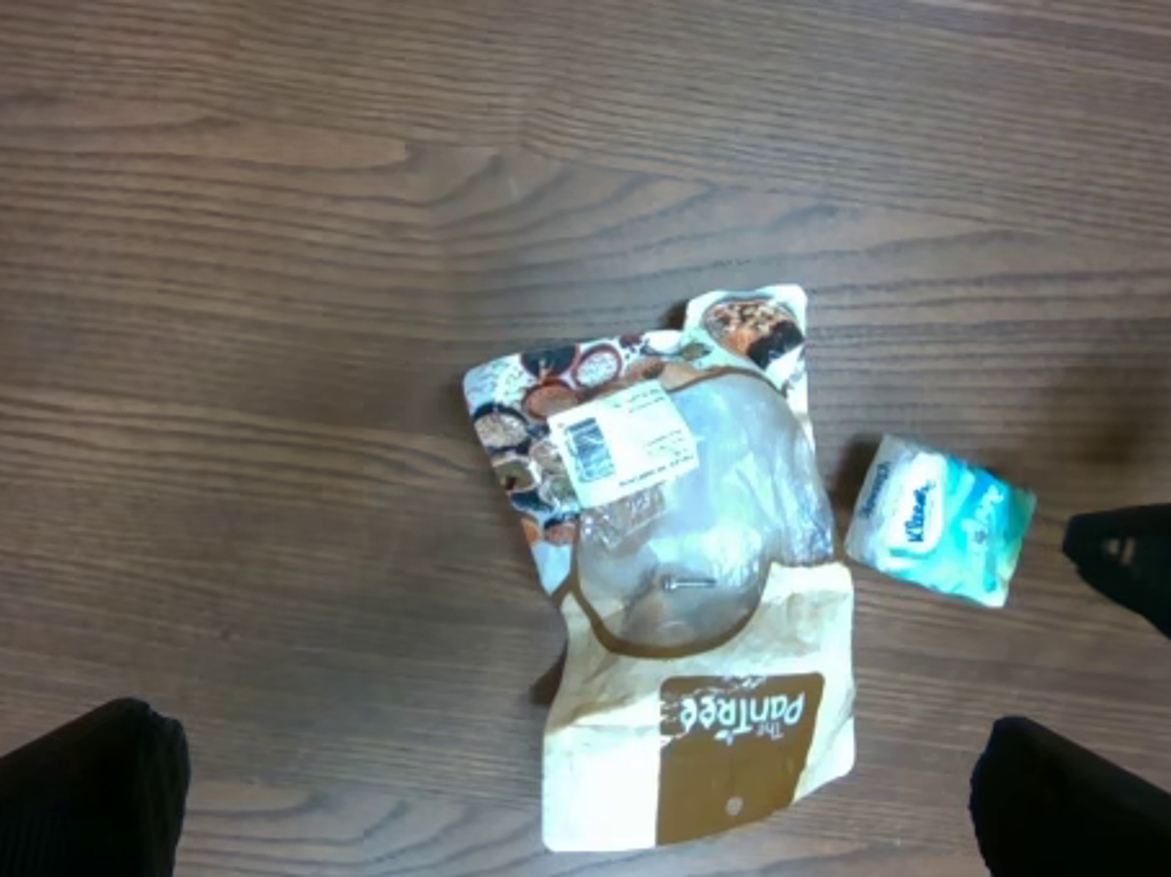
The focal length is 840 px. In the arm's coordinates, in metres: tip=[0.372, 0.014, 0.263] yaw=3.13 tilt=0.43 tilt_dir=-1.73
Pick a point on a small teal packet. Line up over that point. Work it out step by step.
Small teal packet: pixel (940, 522)
Going straight down, the gripper lands at: (532, 521)
Error right in the image ≈ 0.162 m
Error up in the image ≈ 0.001 m
Image right, in the arm's axes = (cos(yaw), sin(yaw)) = (cos(3.13), sin(3.13)) = (-1.000, 0.012)
Image up, in the arm's axes = (-sin(yaw), cos(yaw)) = (-0.012, -1.000)
Move = error right × image right + error up × image up = 0.162 × (-1.000, 0.012) + 0.001 × (-0.012, -1.000) = (-0.162, 0.001) m
Goal = tip + move = (0.372, 0.014) + (-0.162, 0.001) = (0.210, 0.015) m
Length of the move = √((-0.162)² + 0.001²) = 0.162 m
Lined up before the move (within 0.02 m)? 0.162 ≥ 0.02, so no
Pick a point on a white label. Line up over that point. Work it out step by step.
White label: pixel (625, 439)
Going straight down, the gripper lands at: (532, 521)
Error right in the image ≈ 0.034 m
Error up in the image ≈ 0.032 m
Image right, in the arm's axes = (cos(yaw), sin(yaw)) = (cos(3.13), sin(3.13)) = (-1.000, 0.012)
Image up, in the arm's axes = (-sin(yaw), cos(yaw)) = (-0.012, -1.000)
Move = error right × image right + error up × image up = 0.034 × (-1.000, 0.012) + 0.032 × (-0.012, -1.000) = (-0.034, -0.032) m
Goal = tip + move = (0.372, 0.014) + (-0.034, -0.032) = (0.338, -0.018) m
Length of the move = √((-0.034)² + (-0.032)²) = 0.047 m
Lined up before the move (within 0.02 m)? 0.047 ≥ 0.02, so no
